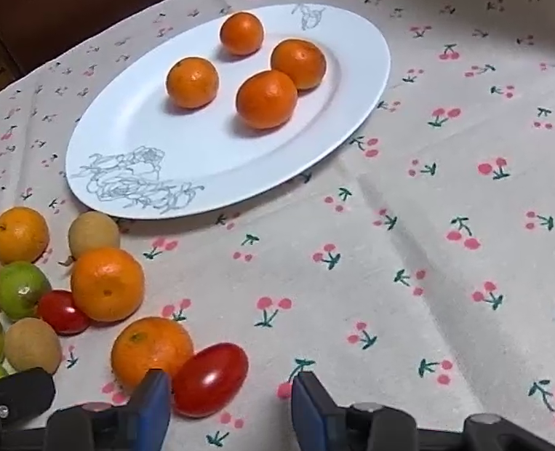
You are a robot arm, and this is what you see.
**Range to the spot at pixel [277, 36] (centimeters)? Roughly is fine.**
The spot at pixel [277, 36] sits about 35 cm away.

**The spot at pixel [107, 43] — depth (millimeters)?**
Close to 457 mm.

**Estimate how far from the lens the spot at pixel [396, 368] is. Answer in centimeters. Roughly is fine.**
18 cm.

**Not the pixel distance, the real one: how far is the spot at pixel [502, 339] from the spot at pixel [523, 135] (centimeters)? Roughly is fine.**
11 cm or so.

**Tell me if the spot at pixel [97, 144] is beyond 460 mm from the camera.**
No

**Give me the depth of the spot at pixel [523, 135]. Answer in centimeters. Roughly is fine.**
I'd say 23 cm.

